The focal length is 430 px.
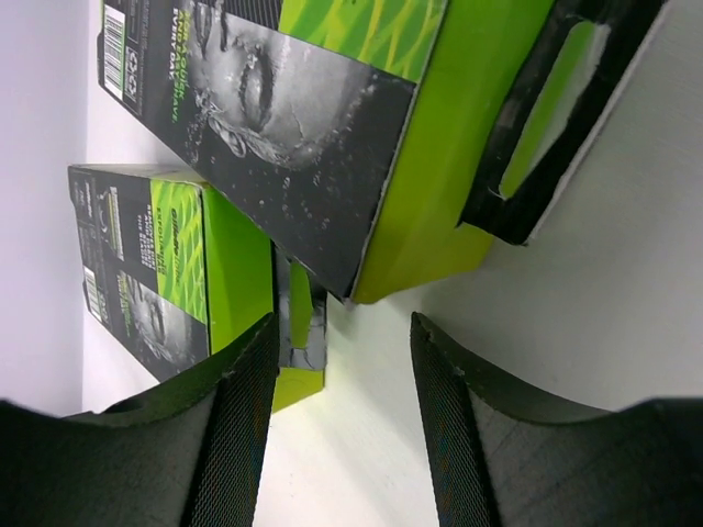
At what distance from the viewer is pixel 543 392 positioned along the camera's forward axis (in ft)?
0.27

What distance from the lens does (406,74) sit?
74mm

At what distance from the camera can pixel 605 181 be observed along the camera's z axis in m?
0.10

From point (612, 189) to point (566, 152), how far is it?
26 mm

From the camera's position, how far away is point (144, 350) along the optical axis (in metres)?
0.21

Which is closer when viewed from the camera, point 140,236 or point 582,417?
point 582,417

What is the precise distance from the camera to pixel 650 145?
9.5 cm

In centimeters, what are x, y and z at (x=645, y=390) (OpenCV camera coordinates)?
(7.2, 3.1, 10.3)

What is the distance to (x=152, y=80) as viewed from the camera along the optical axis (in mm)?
150

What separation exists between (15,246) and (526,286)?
560 millimetres

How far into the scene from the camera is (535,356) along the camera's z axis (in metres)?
0.12

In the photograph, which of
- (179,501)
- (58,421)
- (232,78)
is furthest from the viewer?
(232,78)

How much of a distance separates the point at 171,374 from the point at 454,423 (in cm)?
14.0

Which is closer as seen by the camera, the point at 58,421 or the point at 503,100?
the point at 58,421

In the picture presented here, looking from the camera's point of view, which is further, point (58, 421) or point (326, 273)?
point (326, 273)

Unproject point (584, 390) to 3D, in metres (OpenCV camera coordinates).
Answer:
(0.063, 0.034, 0.114)

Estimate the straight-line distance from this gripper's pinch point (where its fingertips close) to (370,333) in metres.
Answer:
0.02

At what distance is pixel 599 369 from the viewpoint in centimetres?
11.0

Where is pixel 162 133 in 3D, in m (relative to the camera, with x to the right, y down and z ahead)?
(-0.067, -0.047, 0.152)

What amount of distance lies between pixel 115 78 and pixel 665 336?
0.689 feet

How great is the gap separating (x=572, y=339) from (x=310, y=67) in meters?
0.10

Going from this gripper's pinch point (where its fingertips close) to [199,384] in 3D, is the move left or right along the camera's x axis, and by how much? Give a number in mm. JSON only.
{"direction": "left", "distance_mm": 28}

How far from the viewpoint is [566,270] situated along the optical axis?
0.369ft

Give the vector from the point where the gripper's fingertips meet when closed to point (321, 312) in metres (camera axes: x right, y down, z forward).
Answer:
(-0.009, -0.002, 0.022)

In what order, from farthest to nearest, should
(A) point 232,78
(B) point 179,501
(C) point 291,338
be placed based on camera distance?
(C) point 291,338 → (A) point 232,78 → (B) point 179,501

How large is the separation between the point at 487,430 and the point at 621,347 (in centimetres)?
6.0

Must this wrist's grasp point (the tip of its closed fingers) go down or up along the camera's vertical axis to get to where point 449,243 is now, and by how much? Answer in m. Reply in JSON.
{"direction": "up", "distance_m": 0.026}
